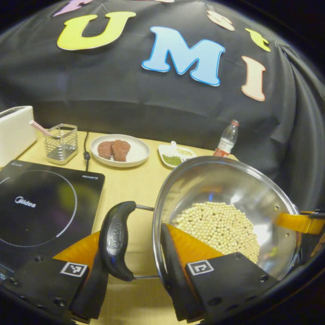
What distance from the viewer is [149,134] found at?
2.135ft

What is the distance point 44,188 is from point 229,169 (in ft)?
1.211

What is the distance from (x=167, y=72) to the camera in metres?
0.504

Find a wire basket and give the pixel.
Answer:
(62,144)

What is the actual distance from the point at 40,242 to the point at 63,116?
0.612m

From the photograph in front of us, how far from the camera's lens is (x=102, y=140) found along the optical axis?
0.526 metres

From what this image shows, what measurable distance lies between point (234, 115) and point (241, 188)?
0.531 metres

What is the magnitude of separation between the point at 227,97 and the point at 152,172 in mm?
529

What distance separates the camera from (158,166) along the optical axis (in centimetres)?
48.9

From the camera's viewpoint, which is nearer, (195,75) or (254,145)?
(195,75)

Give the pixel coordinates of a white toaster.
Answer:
(4, 134)

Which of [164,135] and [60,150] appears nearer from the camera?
[60,150]

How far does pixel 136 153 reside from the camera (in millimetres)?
535

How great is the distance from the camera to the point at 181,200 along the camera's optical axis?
21.4 cm

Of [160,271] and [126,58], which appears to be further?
[126,58]

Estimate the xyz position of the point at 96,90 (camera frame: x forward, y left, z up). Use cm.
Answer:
(49.2, 26.3, 35.1)

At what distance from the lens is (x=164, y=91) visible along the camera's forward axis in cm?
54.9

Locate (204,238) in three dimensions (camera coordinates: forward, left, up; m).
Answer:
(0.178, -0.067, -0.123)

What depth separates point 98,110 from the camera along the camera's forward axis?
548 millimetres
